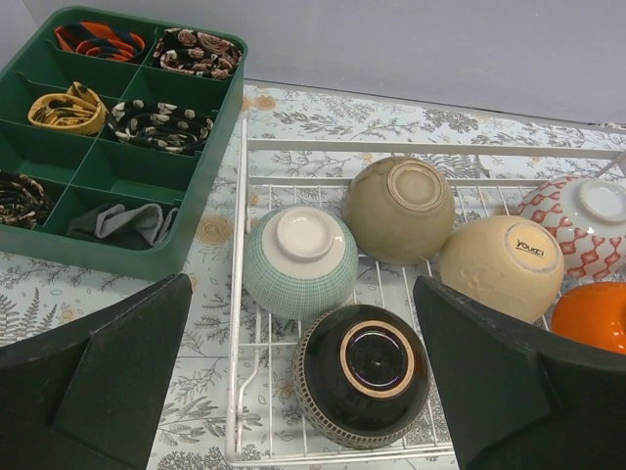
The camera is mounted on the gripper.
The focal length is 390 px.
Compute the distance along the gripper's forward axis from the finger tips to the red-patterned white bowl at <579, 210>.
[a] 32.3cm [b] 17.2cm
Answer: [b] 17.2cm
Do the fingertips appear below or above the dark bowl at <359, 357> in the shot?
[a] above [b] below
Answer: [a] above
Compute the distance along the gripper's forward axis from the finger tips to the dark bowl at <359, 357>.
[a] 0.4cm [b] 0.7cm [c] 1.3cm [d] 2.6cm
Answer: [d] 2.6cm
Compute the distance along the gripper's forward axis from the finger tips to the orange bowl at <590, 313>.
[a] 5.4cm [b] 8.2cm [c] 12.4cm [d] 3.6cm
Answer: [b] 8.2cm
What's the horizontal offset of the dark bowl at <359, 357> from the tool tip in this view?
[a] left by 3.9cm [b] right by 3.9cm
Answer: [b] right by 3.9cm
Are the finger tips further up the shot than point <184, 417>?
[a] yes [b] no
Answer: [a] yes
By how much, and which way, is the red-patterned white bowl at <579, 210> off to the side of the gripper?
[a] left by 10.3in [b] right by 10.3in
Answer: [b] right by 10.3in
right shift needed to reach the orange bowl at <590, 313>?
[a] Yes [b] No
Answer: [a] Yes
